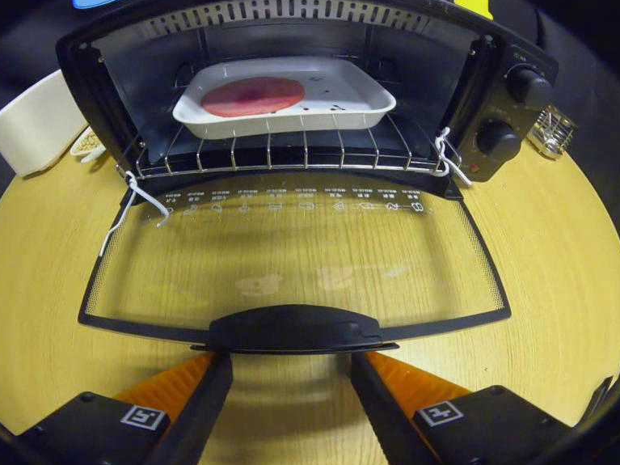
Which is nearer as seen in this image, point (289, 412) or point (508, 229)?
point (289, 412)

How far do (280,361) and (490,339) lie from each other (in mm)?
165

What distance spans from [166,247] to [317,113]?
16.1cm

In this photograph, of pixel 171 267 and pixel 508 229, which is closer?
pixel 171 267

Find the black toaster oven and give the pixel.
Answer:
(501, 85)

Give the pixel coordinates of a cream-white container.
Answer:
(36, 123)

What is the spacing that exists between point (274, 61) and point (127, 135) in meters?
0.163

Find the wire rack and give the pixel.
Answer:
[287, 156]

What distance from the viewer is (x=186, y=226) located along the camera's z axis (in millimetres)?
203

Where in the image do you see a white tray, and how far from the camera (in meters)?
(352,102), 0.181 meters

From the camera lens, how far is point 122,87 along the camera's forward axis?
127mm

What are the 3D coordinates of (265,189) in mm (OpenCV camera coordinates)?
(-38, -43, 224)

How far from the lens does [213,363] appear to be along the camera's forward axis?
12.0 centimetres

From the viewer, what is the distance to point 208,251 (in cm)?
19.1

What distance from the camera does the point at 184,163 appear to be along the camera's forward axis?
173 millimetres

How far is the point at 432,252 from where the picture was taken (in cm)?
19.9

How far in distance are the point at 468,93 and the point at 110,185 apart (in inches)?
14.03

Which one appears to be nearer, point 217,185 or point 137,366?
point 137,366

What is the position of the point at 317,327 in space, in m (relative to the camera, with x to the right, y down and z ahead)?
(0.004, 0.053, 0.122)

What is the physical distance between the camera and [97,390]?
119 millimetres

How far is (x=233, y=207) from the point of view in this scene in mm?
214
